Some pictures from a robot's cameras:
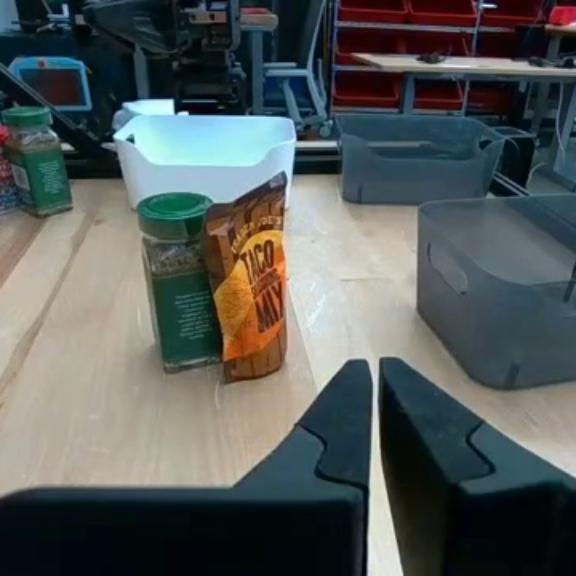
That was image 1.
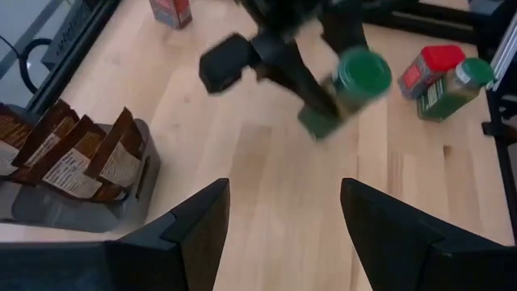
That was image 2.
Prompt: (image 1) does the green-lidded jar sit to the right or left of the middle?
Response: Left.

